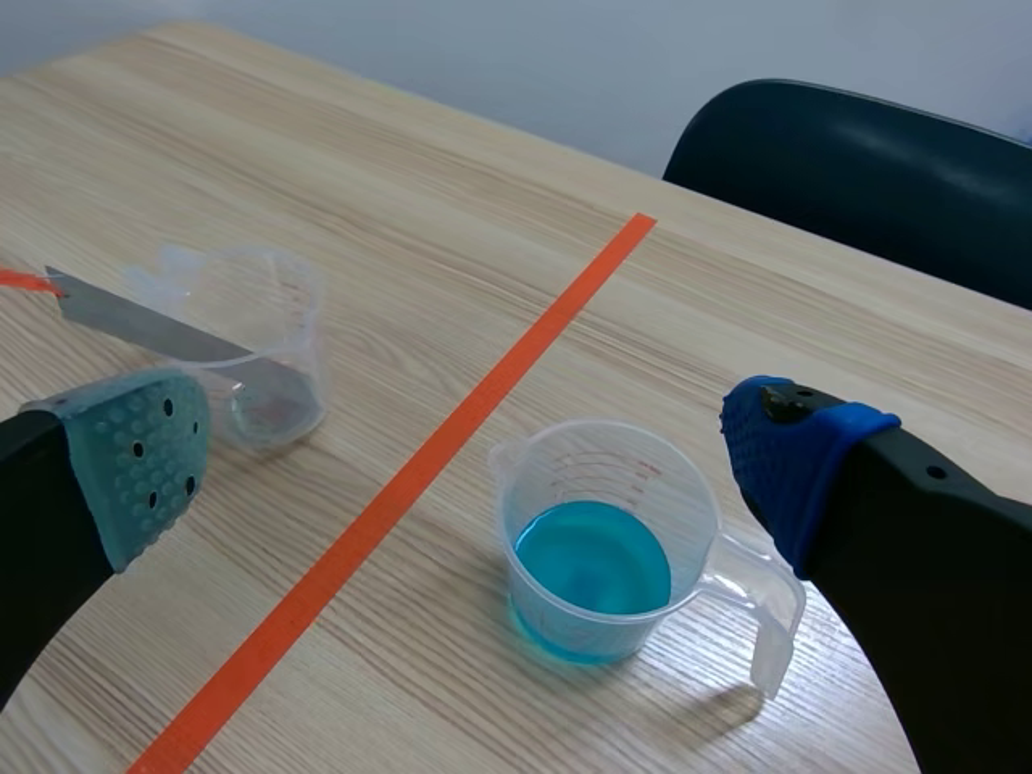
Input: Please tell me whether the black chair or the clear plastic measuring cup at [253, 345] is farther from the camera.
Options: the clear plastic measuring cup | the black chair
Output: the black chair
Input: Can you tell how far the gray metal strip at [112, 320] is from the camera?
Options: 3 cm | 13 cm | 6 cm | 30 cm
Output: 30 cm
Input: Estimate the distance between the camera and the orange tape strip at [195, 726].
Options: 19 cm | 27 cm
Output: 27 cm
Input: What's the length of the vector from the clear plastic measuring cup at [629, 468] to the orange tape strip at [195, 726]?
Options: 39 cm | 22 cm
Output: 22 cm
